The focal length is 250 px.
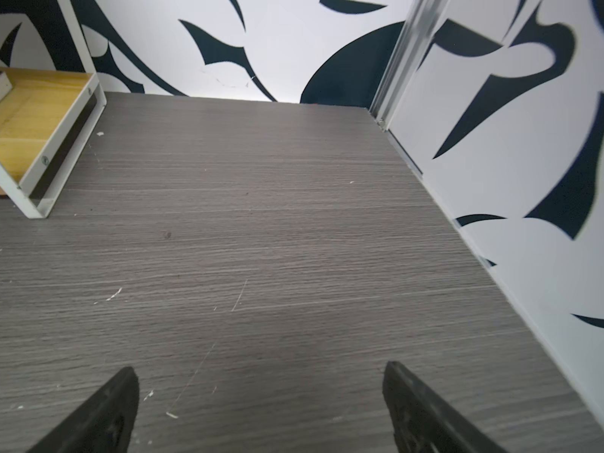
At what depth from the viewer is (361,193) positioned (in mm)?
318

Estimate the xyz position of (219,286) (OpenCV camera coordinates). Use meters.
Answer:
(-0.067, 0.045, 0.196)

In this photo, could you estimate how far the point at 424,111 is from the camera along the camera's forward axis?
44.4cm

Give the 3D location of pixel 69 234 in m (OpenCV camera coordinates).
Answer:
(-0.198, 0.006, 0.188)

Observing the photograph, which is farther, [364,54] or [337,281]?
[364,54]

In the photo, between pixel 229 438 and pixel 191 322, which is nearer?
pixel 229 438

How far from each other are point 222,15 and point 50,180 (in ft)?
1.019

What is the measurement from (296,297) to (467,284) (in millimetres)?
167

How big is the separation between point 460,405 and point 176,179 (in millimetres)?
275

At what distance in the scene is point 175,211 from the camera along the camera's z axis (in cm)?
23.2

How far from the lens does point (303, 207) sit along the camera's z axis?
0.279 meters

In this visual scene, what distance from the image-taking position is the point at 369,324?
21.0 cm

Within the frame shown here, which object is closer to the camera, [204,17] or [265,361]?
[265,361]

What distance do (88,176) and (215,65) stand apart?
26.6 centimetres

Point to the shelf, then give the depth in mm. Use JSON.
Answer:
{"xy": [26, 117], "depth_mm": 212}

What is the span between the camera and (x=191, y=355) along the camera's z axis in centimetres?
16.0

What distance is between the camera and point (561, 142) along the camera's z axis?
0.939ft

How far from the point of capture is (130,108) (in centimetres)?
32.3
